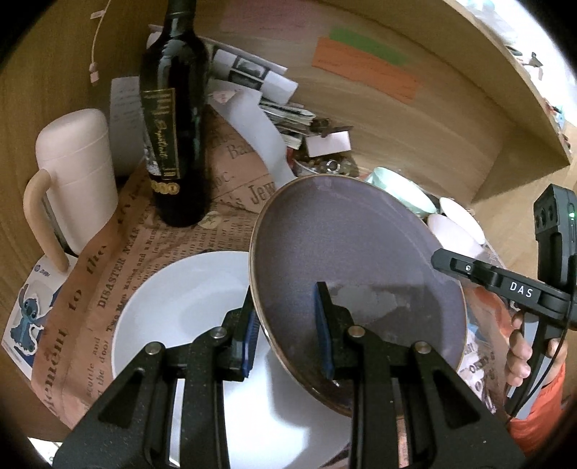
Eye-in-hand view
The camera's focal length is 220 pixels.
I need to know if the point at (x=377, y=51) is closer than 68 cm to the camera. yes
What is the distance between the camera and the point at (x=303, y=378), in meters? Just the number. 0.083
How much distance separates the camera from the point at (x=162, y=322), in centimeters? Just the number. 14.2
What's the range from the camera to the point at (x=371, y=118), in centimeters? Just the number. 37.1
